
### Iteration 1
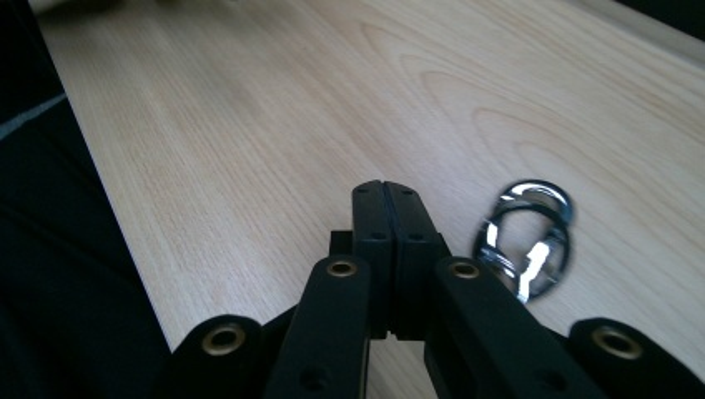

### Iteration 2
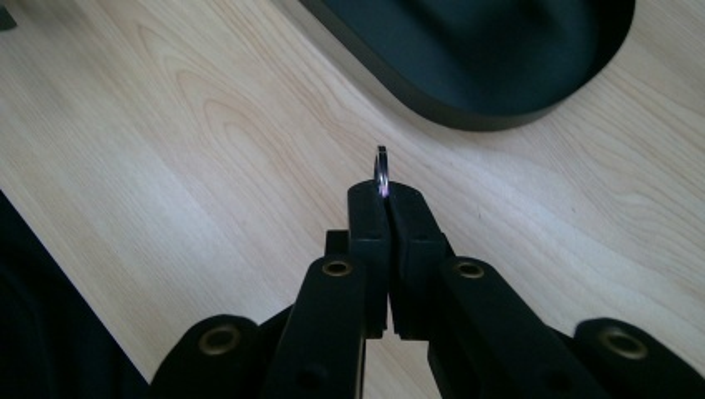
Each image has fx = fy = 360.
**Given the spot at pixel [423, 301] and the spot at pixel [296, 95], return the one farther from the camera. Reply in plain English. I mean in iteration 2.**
The spot at pixel [296, 95] is further away.

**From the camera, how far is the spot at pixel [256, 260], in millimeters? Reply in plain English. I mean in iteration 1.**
124 millimeters.

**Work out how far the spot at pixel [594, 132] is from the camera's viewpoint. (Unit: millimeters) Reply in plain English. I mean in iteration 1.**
Close to 131 millimeters.

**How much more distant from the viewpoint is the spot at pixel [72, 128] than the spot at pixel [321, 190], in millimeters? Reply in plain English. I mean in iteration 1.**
Depth difference is 38 millimeters.

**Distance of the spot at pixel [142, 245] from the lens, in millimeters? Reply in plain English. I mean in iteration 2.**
About 225 millimeters.

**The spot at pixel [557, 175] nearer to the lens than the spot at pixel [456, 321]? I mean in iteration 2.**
No.

